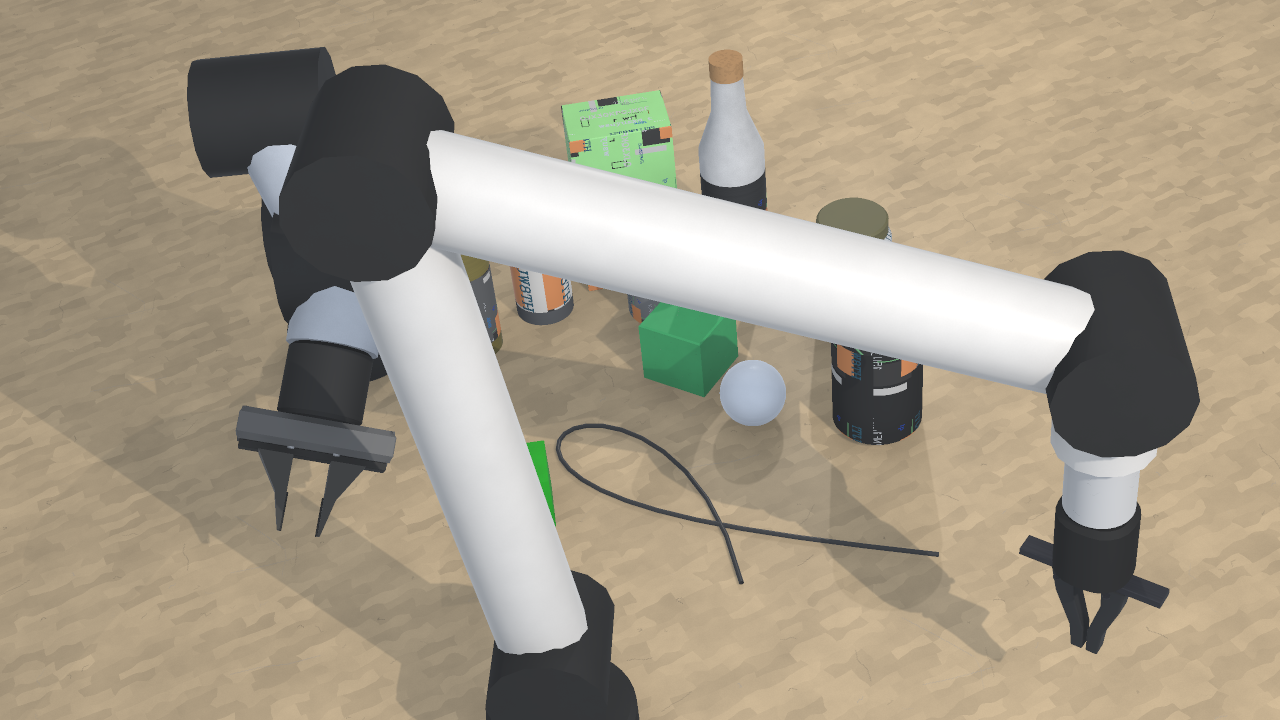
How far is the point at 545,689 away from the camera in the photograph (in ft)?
3.889

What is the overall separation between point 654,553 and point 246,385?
0.446m

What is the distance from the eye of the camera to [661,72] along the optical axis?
6.511ft

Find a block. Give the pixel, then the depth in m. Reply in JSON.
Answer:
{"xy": [687, 347], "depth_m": 1.530}

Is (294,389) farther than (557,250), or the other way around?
(294,389)

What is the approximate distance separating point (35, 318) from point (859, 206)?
811mm

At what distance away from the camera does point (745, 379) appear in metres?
1.492

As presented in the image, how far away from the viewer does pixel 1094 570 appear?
1117 mm

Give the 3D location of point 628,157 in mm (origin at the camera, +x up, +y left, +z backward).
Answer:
(183, 10, -1601)

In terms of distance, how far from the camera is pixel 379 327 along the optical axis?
3.319ft

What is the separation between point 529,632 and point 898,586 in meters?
0.341

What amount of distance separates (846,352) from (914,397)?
0.256 ft

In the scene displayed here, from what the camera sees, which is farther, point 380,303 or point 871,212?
point 871,212

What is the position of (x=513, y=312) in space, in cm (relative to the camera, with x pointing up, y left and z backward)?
(4.5, 12.0, -167.6)

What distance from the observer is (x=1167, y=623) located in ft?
4.337

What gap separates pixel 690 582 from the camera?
1.395m

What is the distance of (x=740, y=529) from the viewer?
1.430 meters

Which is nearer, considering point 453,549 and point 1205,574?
point 1205,574
